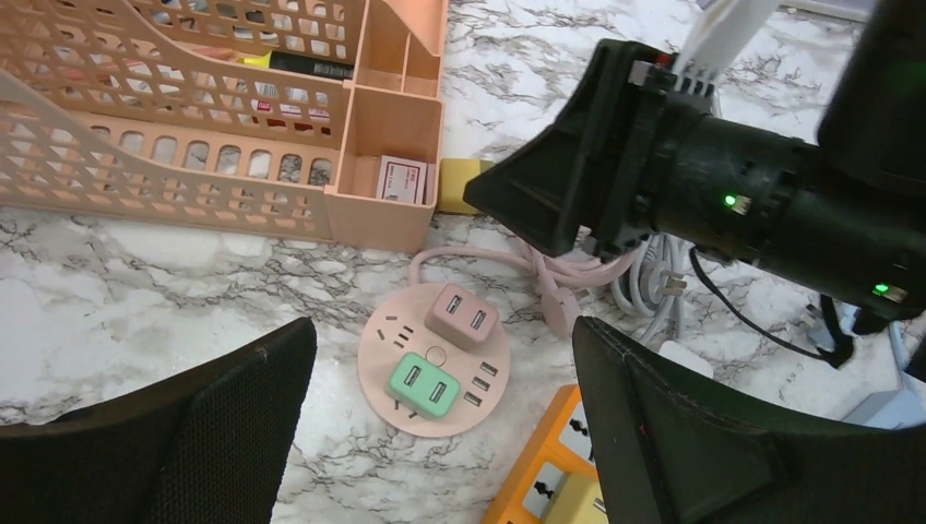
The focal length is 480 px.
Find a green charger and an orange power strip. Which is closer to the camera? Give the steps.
Green charger: pixel (423, 388), depth ≈ 27.9 cm
Orange power strip: pixel (557, 455), depth ≈ 32.7 cm
Comparison: 27.9 < 32.7
Answer: green charger
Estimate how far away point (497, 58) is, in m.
0.460
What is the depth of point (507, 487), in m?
0.331
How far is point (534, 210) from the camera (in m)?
0.250
